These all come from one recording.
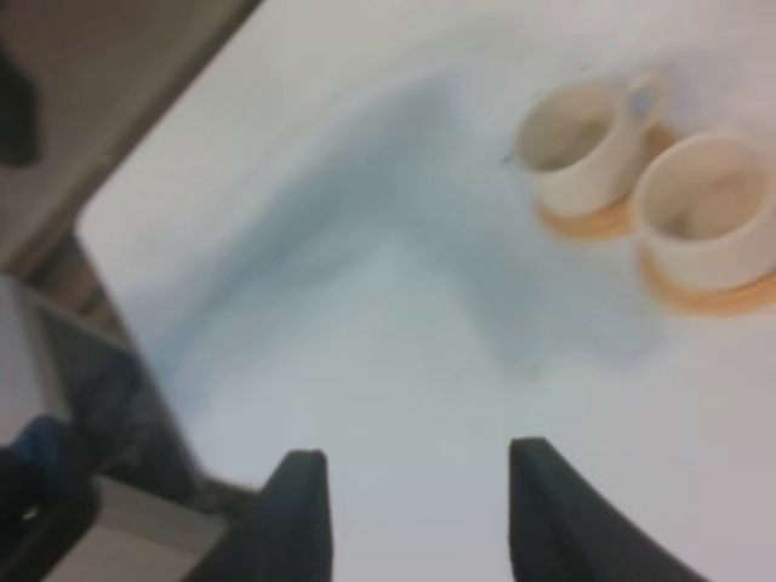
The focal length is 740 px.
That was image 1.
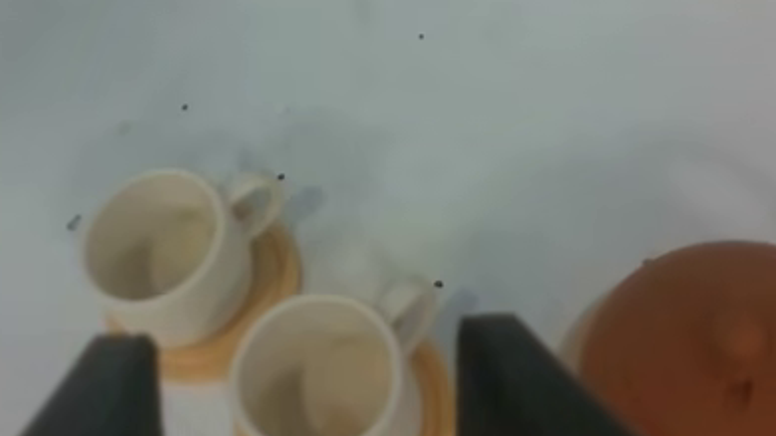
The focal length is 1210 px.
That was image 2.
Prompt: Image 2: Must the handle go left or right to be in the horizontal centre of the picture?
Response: Right.

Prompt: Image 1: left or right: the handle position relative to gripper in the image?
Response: Right.

